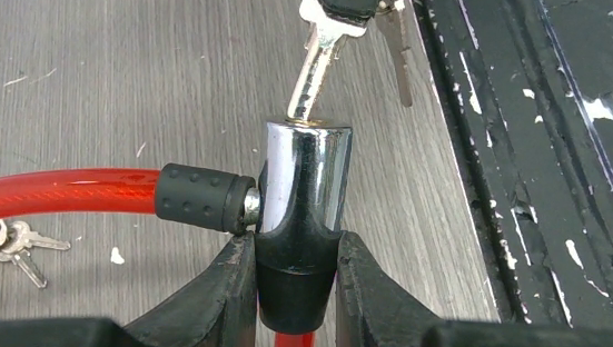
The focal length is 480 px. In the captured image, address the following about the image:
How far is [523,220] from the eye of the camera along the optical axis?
0.238m

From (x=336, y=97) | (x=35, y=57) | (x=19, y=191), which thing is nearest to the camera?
(x=19, y=191)

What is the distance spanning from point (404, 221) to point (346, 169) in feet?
0.423

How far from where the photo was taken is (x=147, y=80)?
304 millimetres

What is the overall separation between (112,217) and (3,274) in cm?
7.0

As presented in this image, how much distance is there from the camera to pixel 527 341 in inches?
1.30

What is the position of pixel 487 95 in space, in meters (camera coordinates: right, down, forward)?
(0.100, -0.043, 0.266)

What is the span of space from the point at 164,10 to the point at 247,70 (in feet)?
0.265

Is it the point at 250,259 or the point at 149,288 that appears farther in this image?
the point at 149,288

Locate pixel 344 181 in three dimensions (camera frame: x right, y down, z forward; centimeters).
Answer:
(1.0, 0.2, 12.7)

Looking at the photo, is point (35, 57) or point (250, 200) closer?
point (250, 200)

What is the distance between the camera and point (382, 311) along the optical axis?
8.3 centimetres

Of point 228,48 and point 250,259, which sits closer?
point 250,259

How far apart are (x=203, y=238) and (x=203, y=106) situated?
0.082 metres

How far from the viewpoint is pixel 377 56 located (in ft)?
0.937

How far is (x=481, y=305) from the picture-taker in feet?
0.741

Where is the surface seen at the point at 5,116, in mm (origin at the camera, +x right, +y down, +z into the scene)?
(-197, -37, 311)

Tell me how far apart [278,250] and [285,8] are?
22.2cm

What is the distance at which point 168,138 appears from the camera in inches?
11.25

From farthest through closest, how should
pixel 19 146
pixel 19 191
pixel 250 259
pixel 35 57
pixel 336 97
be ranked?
pixel 35 57 → pixel 19 146 → pixel 336 97 → pixel 19 191 → pixel 250 259

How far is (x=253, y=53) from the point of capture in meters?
0.299

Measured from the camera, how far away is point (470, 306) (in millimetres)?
226

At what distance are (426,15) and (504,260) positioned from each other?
155 millimetres
